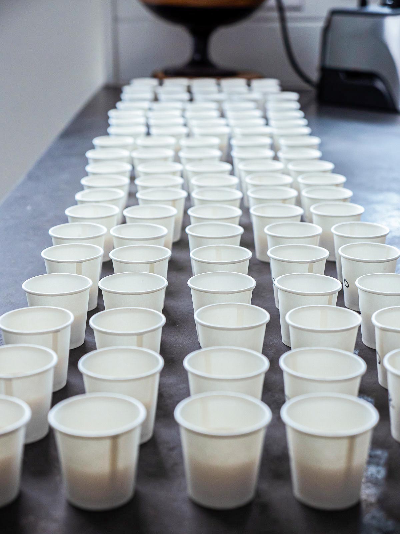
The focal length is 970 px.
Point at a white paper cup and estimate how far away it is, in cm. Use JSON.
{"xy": [326, 443], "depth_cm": 59.8}
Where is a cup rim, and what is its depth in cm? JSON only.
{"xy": [96, 433], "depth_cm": 59.3}
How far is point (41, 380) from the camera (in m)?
0.67
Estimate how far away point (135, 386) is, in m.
0.67
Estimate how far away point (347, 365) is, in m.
0.70
